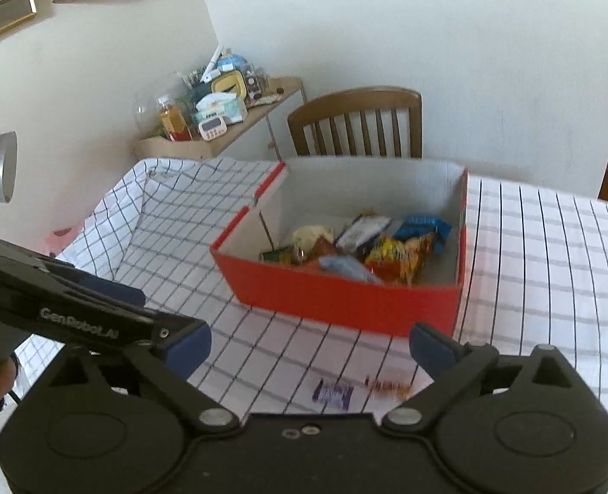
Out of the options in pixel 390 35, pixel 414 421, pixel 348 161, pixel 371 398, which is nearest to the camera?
pixel 414 421

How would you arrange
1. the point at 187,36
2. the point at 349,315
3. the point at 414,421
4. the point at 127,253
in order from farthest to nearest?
the point at 187,36
the point at 127,253
the point at 349,315
the point at 414,421

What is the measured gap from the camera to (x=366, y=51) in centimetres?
99.7

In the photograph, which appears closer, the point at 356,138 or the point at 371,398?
the point at 371,398

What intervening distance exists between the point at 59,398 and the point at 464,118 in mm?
1274

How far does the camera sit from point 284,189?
0.497 meters

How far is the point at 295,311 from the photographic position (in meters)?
0.385

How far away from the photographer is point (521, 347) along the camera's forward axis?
0.941 feet

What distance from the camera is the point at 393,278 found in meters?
0.356

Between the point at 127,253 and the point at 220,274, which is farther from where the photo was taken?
the point at 127,253

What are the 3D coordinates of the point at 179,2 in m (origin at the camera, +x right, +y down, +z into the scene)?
(-0.493, -0.958, 0.913)

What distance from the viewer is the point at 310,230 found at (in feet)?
1.488

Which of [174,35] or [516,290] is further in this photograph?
[174,35]

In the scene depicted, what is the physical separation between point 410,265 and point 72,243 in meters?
0.751

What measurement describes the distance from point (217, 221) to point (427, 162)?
1.306 feet

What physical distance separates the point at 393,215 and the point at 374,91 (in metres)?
0.654

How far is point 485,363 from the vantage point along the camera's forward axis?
0.073 metres

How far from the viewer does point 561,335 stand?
0.907 feet

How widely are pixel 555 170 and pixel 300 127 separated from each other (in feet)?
3.307

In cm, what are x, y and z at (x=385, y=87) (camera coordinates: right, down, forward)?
(26.3, -52.3, 93.3)

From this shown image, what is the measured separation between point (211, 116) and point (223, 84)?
19.8 cm

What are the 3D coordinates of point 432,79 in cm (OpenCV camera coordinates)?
(45.7, -60.4, 97.2)

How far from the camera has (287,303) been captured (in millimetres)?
375
